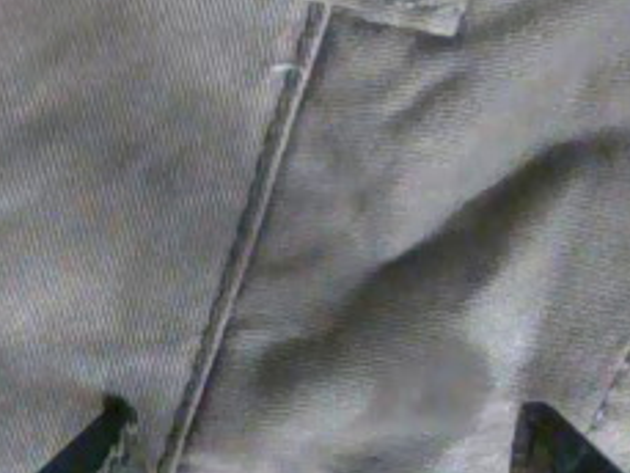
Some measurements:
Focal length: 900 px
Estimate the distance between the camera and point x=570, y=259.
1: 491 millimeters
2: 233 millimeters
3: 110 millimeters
3
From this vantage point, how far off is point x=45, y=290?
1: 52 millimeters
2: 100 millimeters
2
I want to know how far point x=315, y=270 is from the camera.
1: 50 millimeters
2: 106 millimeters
2
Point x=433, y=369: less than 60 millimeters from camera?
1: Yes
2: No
2
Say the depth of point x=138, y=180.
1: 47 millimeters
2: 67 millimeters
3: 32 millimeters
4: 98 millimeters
4
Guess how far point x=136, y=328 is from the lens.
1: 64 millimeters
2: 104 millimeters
2
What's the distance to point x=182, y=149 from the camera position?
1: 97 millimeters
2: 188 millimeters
1
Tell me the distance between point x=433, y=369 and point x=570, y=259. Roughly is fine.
22 millimeters
